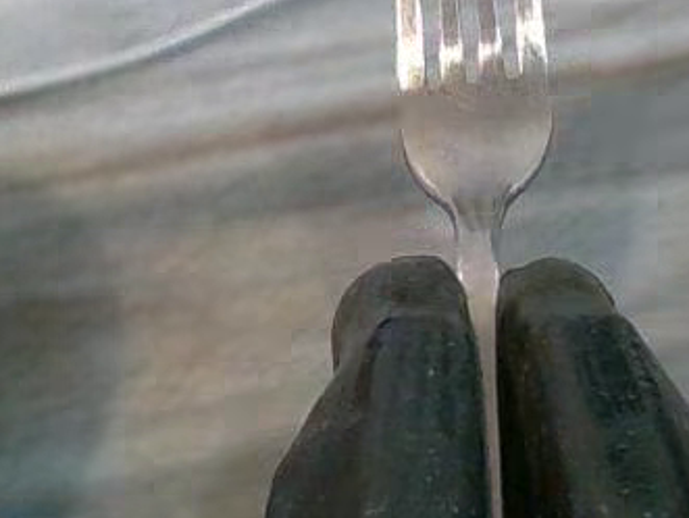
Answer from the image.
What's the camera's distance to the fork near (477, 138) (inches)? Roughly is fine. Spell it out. Five inches.
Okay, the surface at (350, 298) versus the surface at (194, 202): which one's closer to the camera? The surface at (350, 298).
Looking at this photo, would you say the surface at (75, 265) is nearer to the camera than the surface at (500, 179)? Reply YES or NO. NO.
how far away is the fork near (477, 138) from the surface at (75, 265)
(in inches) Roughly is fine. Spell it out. Three inches.
